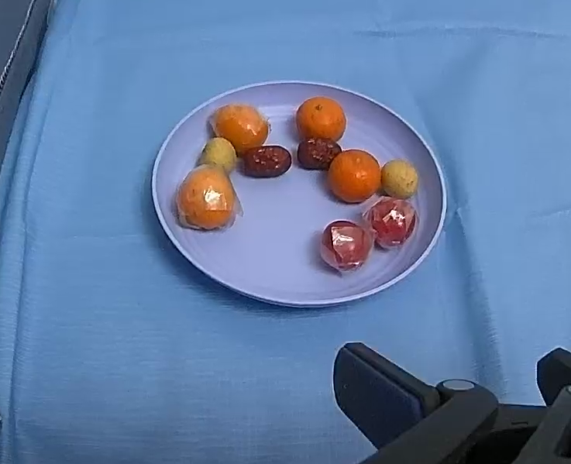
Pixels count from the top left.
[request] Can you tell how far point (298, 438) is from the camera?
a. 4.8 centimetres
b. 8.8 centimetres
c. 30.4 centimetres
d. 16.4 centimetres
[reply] c
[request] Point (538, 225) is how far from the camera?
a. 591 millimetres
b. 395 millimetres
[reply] b
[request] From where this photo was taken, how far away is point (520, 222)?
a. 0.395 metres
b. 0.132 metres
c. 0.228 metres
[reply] a
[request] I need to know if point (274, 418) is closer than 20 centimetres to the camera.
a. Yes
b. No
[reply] b
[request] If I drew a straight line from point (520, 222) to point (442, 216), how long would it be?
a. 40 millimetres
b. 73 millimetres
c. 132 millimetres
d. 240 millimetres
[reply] b
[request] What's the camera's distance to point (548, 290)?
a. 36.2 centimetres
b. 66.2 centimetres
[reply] a
